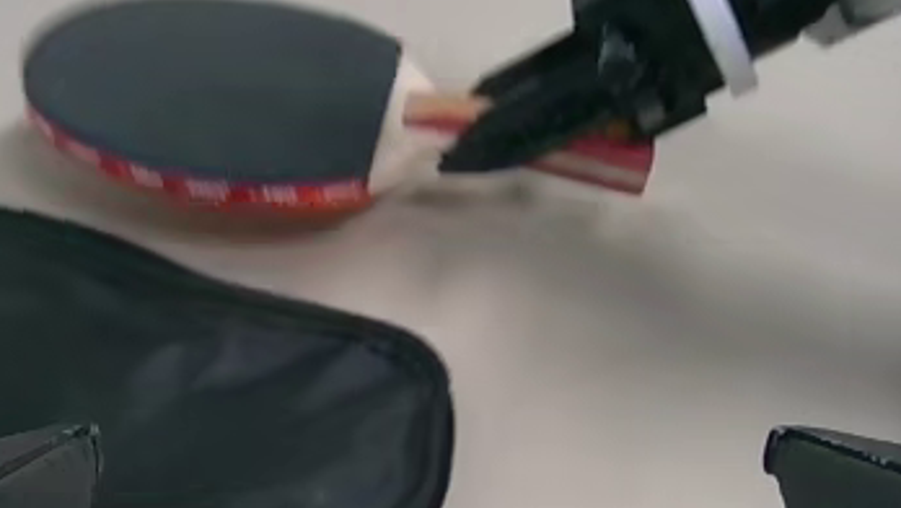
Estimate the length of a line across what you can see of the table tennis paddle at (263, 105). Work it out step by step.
Real size ≈ 17.8 cm
Edges: (25, 83), (468, 124)
Size in the image = √((468 − 25)² + (124 − 83)²) = 445 px
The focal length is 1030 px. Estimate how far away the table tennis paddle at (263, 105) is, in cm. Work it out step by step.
Depth = focal length × real size ÷ size in the image = 1030 × 17.8 ÷ 445 = 41.2 cm
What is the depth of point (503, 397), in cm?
32.9
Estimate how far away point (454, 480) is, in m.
0.301
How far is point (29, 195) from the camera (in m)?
0.405
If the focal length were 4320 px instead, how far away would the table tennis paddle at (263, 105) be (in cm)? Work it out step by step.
Depth = focal length × real size ÷ size in the image = 4320 × 17.8 ÷ 445 = 172.8 cm
